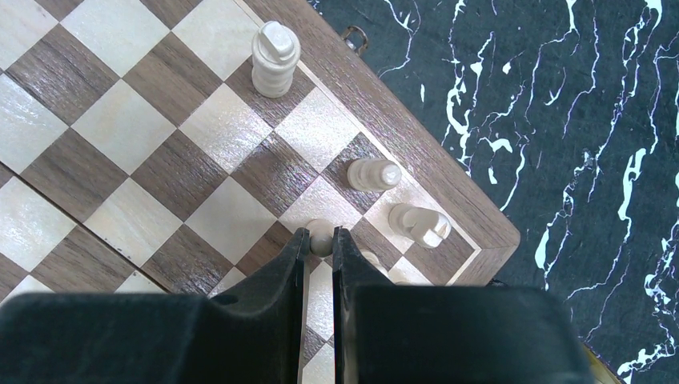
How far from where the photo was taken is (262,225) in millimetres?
166

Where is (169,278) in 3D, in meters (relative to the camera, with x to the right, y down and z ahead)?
(-0.078, 0.038, 0.159)

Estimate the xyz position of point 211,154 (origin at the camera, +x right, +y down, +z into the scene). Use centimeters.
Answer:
(-5.9, -1.9, 15.9)

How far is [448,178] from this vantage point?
186mm

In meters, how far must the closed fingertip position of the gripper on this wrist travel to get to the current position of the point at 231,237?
0.04

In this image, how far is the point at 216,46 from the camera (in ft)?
0.51

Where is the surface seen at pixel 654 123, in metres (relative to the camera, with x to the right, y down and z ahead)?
(0.223, -0.051, 0.243)

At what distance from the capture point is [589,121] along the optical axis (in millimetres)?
232

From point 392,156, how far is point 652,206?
0.21 meters

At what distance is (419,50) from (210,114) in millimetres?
125

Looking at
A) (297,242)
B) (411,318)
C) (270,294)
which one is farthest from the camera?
(297,242)

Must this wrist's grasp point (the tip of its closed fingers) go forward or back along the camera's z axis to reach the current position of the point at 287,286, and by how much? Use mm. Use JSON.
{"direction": "back", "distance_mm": 64}

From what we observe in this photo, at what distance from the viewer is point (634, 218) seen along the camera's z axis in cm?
24.6

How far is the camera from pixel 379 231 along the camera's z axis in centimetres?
17.9

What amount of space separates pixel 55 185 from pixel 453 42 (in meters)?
0.22

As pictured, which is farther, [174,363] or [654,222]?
[654,222]

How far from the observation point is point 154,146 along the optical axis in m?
0.15

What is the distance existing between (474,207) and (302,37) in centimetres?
12.5

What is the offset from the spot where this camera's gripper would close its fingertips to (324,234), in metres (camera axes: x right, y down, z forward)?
(0.001, 0.000, 0.006)

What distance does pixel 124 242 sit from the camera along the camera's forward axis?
0.15m

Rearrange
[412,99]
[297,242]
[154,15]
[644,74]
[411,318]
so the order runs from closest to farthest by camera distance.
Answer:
[411,318], [297,242], [154,15], [412,99], [644,74]

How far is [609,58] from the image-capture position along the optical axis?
0.23 metres

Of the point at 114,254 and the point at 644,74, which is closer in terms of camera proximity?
the point at 114,254

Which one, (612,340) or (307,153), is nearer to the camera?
(307,153)

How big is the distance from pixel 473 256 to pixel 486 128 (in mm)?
81

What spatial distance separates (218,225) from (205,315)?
128 mm

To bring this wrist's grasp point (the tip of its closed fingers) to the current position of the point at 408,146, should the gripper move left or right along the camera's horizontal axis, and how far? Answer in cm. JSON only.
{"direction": "right", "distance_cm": 4.3}
